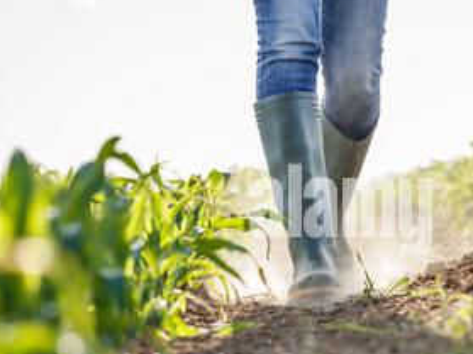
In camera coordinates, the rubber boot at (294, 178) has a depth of 2.48 m.
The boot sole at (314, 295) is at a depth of 2.42 m.
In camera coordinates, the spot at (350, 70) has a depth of 2.68 m.
